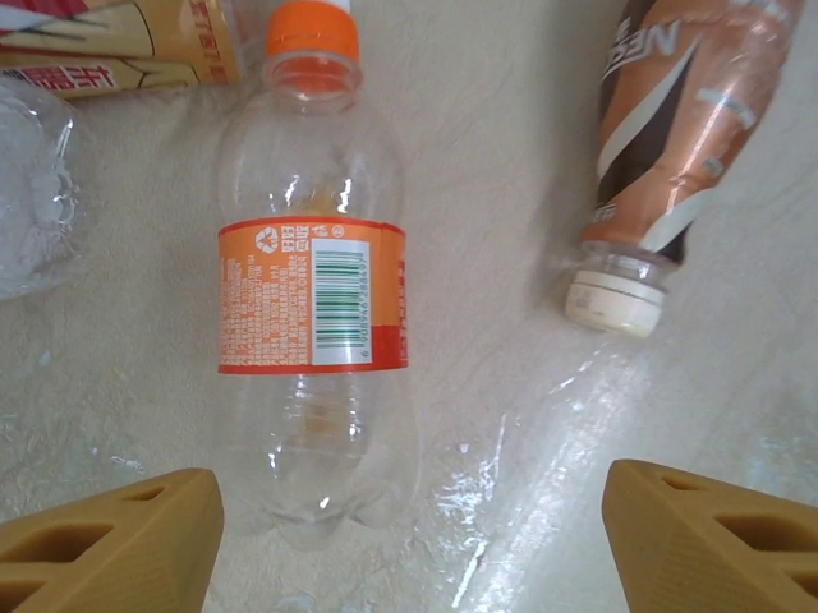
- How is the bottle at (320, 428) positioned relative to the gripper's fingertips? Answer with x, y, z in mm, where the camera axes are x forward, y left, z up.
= (49, 25, -2)
